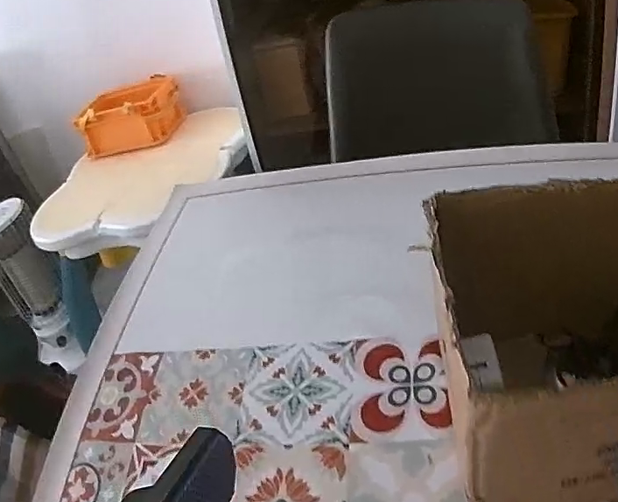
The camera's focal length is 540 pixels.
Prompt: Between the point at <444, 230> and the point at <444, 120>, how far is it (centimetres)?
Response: 62.9 centimetres

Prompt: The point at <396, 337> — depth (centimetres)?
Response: 43.4 centimetres

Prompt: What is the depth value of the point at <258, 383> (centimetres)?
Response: 43.1 centimetres

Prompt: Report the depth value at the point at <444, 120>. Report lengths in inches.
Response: 35.2 inches

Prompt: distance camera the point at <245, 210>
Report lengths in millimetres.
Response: 639 millimetres

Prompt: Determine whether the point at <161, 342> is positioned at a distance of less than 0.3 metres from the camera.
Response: No

